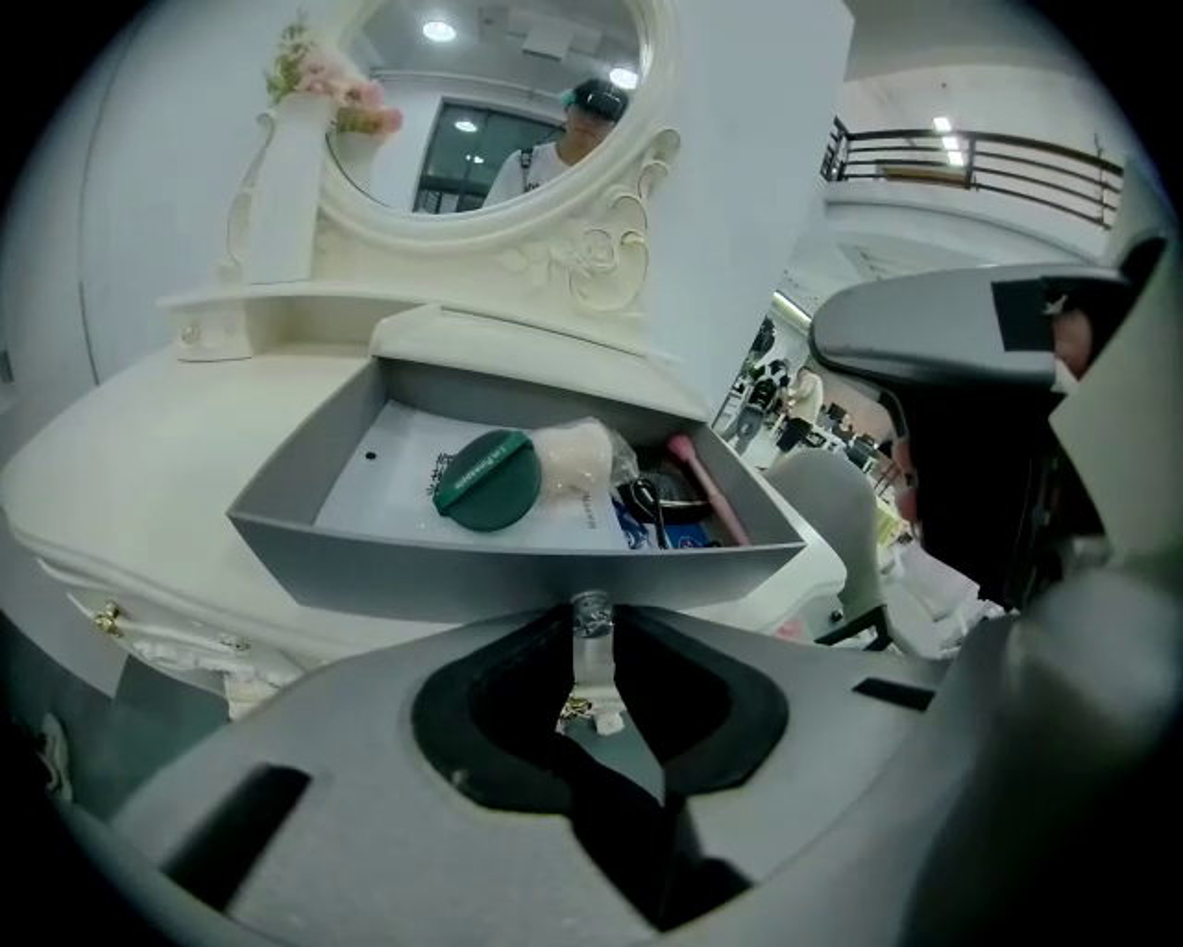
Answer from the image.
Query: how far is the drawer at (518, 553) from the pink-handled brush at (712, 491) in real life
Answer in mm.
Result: 142 mm
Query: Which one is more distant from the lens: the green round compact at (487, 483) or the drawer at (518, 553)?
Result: the green round compact
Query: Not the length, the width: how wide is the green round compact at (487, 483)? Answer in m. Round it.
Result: 0.06 m
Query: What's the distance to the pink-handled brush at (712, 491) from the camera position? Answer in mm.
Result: 183 mm
